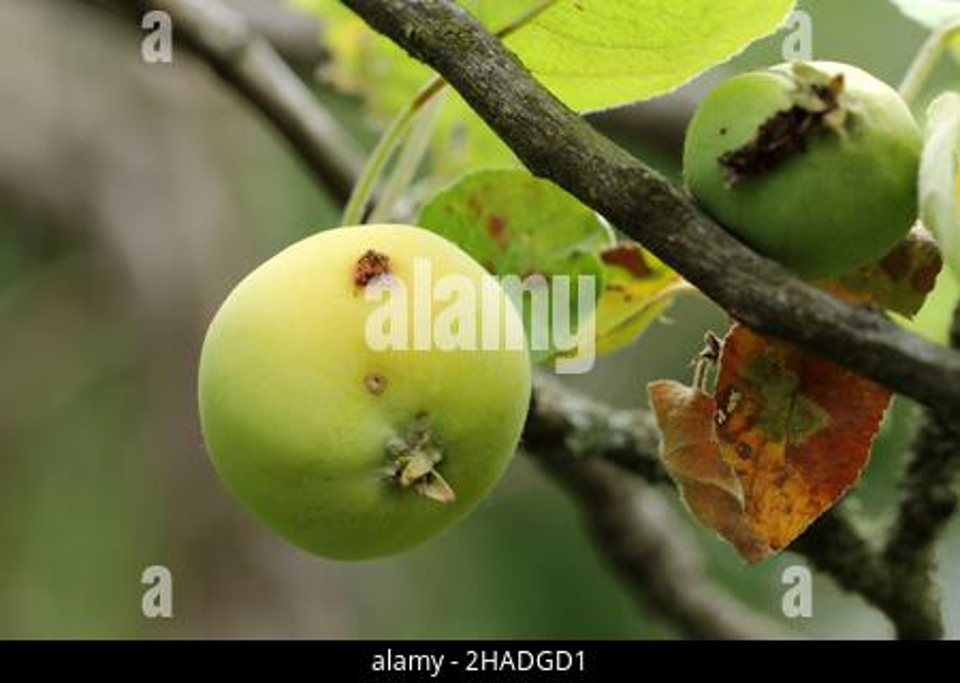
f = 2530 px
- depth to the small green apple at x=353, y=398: 0.399 m.
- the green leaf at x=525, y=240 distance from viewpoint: 0.482 m.
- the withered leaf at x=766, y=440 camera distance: 0.434 m.
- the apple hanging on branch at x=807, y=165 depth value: 0.397 m.
